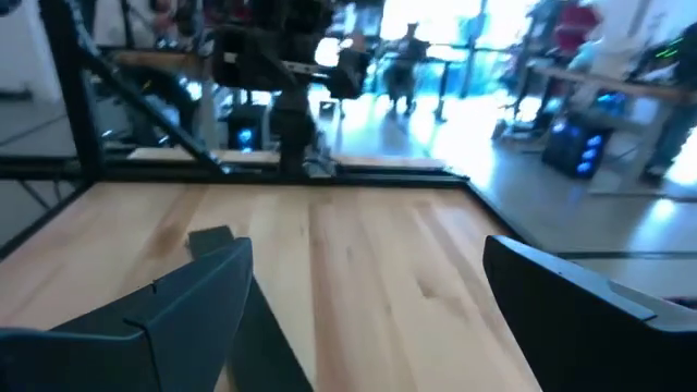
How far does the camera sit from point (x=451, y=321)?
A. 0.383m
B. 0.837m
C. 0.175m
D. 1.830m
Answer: A
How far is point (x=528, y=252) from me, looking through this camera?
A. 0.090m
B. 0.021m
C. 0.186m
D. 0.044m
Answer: A
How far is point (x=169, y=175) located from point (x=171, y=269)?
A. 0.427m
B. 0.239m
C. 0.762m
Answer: B
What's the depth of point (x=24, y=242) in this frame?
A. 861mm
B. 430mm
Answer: B
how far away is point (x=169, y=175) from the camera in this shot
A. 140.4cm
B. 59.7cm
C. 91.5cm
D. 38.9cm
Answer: B
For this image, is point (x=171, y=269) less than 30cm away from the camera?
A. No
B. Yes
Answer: A
